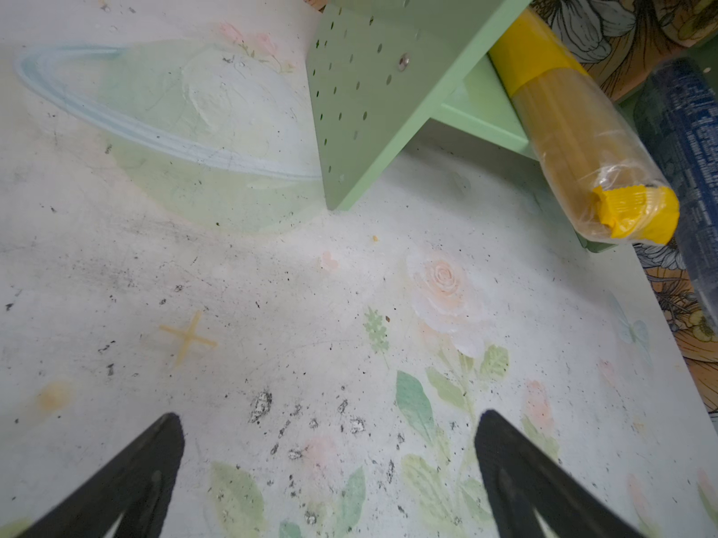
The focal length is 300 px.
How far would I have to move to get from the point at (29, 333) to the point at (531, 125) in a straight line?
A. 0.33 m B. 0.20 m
A.

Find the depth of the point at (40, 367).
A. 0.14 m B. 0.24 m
A.

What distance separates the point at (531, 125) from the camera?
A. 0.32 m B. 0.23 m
B.

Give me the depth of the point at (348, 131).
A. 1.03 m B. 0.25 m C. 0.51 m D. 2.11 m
B.

